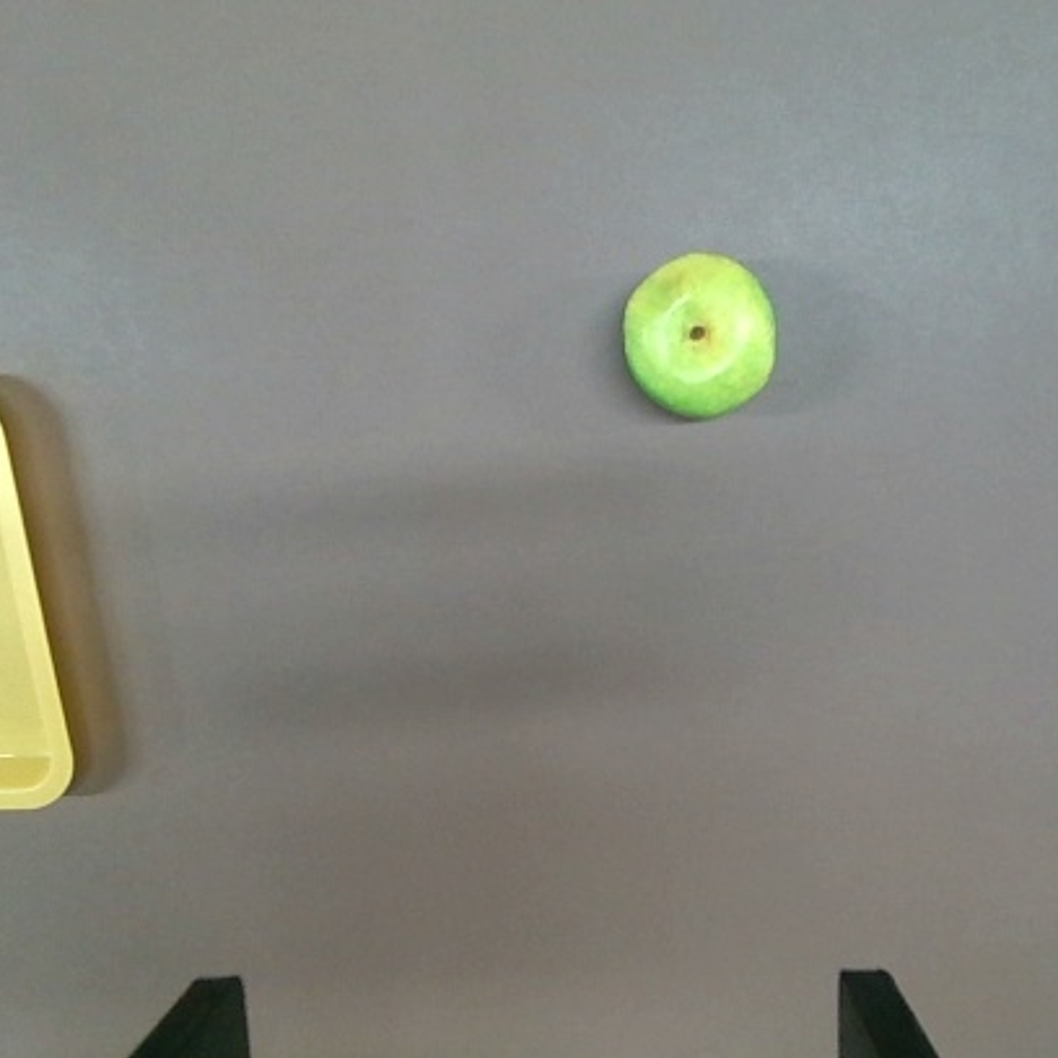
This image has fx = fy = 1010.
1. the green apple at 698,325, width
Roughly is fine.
Approx. 7 centimeters.
